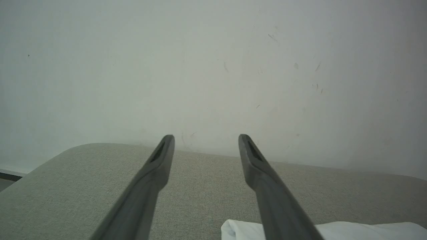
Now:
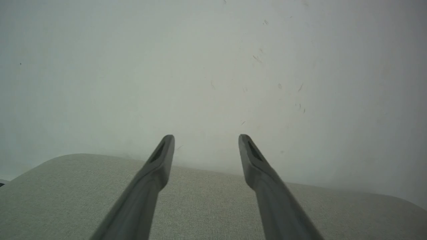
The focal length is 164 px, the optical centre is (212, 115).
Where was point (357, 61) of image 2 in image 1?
[377, 38]
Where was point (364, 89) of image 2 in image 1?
[383, 67]
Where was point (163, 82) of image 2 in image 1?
[174, 67]
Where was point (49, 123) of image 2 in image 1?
[62, 114]
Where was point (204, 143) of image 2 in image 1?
[218, 128]
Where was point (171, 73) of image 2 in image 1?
[183, 57]
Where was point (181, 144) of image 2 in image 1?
[194, 130]
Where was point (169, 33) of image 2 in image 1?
[179, 15]
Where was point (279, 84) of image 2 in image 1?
[294, 64]
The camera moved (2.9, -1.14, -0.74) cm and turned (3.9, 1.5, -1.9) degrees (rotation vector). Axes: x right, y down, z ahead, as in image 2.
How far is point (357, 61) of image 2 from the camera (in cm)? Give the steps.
Same point in image 1: (377, 38)
Lens distortion: too large to triangulate
Estimated depth ≈ 46.3 cm
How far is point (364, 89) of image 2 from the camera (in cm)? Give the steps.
Same point in image 1: (383, 67)
Lens distortion: too large to triangulate
Estimated depth ≈ 48.1 cm
